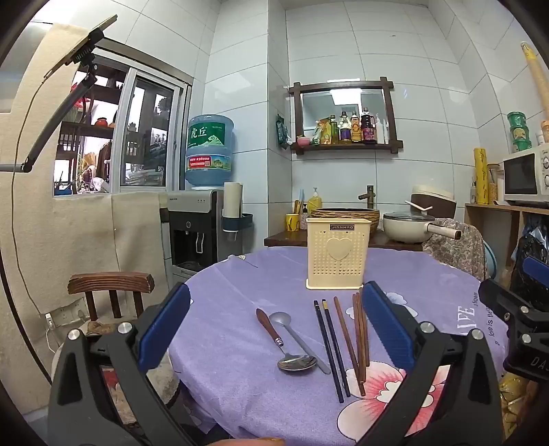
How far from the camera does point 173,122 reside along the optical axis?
1.066m

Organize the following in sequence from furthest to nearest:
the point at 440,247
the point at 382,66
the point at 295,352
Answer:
the point at 382,66
the point at 440,247
the point at 295,352

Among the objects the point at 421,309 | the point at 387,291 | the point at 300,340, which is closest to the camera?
the point at 300,340

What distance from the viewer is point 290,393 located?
6.53 inches

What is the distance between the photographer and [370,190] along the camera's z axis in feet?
3.895

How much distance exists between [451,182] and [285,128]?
1.183m

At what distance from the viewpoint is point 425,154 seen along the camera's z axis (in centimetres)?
108.7

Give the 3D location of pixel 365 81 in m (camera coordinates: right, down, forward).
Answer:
(0.635, -0.984, 1.135)

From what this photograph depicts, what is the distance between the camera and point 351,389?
16.3cm

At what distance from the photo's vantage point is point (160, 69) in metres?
0.854

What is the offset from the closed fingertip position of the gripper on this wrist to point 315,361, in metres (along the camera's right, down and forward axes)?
(0.048, 0.126, 0.071)

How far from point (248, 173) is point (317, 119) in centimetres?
67.9

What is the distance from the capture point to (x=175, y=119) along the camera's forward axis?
107.5 cm

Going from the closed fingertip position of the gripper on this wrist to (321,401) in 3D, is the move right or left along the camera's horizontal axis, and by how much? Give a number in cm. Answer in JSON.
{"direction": "right", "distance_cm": 4.8}

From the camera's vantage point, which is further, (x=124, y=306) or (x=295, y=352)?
(x=124, y=306)

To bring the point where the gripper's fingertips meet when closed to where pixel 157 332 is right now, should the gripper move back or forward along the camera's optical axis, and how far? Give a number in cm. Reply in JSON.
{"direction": "back", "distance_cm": 6.6}

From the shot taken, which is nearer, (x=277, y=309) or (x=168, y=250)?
(x=277, y=309)

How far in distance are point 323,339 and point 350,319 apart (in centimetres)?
7.5

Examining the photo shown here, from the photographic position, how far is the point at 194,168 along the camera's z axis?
0.989m

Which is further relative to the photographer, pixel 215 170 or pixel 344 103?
pixel 344 103

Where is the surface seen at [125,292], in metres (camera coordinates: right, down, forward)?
(-0.723, 0.341, 0.797)

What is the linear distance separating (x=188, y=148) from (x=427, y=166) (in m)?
1.469

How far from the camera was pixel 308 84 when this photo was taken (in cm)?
130.8

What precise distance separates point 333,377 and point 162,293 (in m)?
1.109

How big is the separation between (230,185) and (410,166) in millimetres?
1133

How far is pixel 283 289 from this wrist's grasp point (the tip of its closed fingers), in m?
0.340

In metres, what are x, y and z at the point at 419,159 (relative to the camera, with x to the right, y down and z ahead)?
(0.962, -0.415, 1.111)
